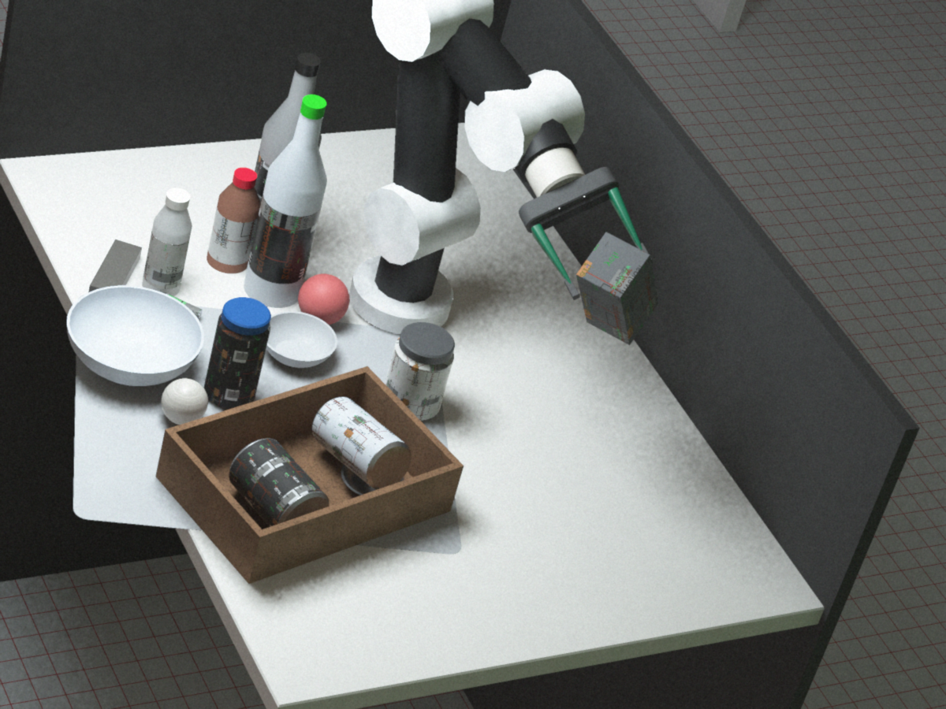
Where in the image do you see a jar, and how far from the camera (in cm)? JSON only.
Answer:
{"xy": [237, 352], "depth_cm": 337.5}

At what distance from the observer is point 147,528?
4.33 m

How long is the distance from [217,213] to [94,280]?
0.19 meters

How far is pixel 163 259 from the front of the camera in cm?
354.1

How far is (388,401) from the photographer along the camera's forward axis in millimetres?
3411

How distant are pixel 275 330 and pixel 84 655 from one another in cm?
86.7

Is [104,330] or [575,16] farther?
[575,16]

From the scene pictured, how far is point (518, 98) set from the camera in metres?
3.43

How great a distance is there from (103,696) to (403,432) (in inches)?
37.86

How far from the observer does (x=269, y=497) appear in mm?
3241

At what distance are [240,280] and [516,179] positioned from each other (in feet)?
1.69

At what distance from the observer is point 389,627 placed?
10.506ft

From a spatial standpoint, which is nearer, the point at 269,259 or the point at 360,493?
the point at 360,493

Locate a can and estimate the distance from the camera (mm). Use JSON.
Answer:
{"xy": [274, 483], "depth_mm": 3244}

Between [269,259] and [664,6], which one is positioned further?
[664,6]

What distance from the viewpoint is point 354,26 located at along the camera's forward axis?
384.4 cm

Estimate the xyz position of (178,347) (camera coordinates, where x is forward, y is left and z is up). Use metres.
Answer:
(3.483, 0.369, 0.008)

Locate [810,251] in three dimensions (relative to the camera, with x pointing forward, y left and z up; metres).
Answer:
(5.467, -0.662, 0.202)

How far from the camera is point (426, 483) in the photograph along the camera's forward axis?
330.9 centimetres
